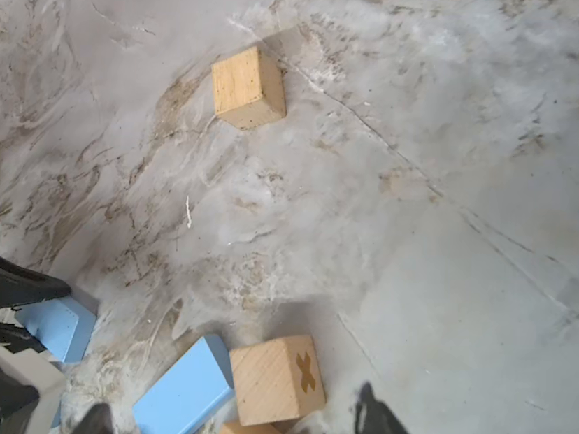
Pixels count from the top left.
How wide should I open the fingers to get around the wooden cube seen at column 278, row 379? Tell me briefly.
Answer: Approximately 0.040m.
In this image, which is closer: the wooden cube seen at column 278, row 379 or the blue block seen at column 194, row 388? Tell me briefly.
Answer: Going with the wooden cube.
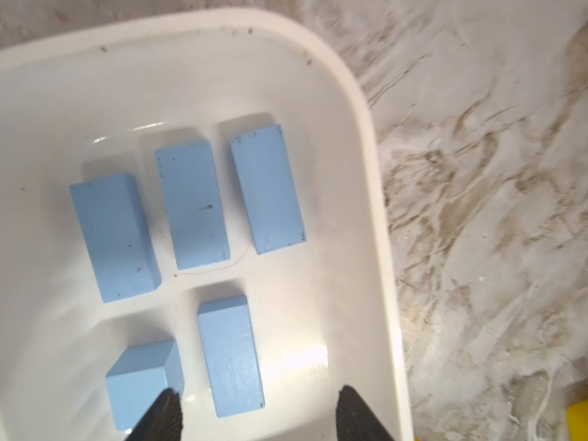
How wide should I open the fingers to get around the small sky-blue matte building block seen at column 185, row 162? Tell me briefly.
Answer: Approximately 0.029m.
